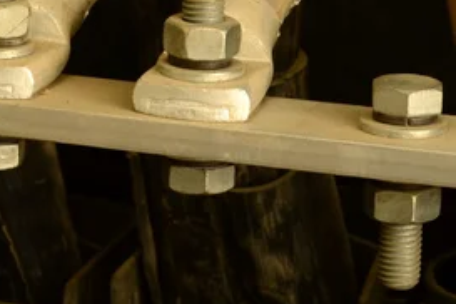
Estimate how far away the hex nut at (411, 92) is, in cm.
91.6
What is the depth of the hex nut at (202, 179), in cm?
92.4
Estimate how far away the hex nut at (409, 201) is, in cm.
91.9
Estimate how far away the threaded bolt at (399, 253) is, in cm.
94.8
